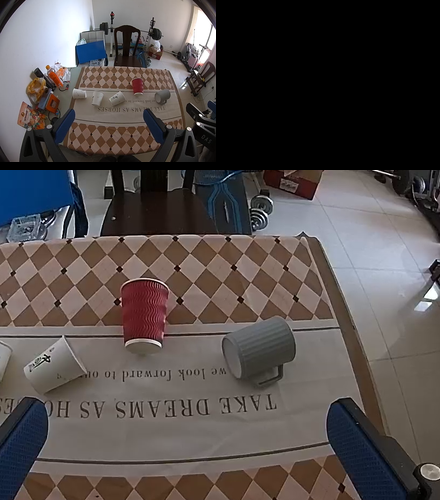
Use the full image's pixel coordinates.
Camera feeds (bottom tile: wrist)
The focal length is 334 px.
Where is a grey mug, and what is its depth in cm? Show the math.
Position in the image: (260, 349)
Endpoints: (228, 367), (295, 341)
Size in the image = √((295 - 228)² + (367 - 341)²) = 72 px
Physical size ≈ 12.1 cm
Distance = focal length × physical size / size in the image = 334 × 12.1 / 72 = 56.1 cm
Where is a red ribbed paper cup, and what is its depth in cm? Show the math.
Position in the image: (145, 315)
Endpoints: (145, 278), (145, 352)
Size in the image = 352 - 278 = 74 px
Physical size ≈ 12.7 cm
Distance = focal length × physical size / size in the image = 334 × 12.7 / 74 = 57.3 cm
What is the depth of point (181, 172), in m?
1.840
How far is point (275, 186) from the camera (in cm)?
216.5
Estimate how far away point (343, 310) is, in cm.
67.1
